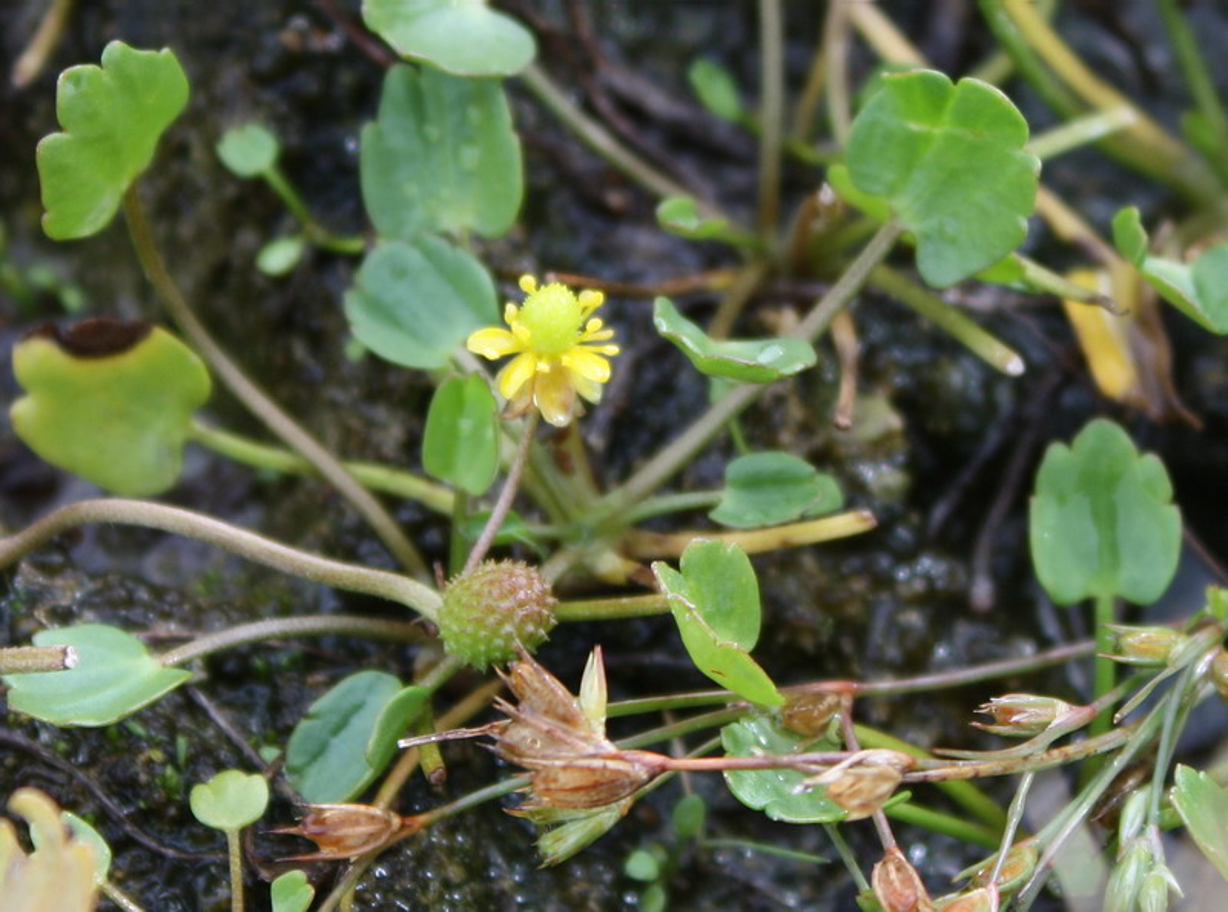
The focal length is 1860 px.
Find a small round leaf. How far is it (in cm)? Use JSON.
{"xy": [947, 169], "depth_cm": 10.7}
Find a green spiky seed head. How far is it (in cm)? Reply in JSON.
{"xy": [496, 613], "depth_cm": 9.9}
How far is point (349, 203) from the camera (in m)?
0.13
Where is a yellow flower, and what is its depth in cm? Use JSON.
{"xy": [550, 350], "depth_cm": 10.1}
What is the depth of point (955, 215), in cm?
10.7
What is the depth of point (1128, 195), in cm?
14.0
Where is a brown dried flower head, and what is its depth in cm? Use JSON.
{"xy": [567, 740], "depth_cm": 9.1}
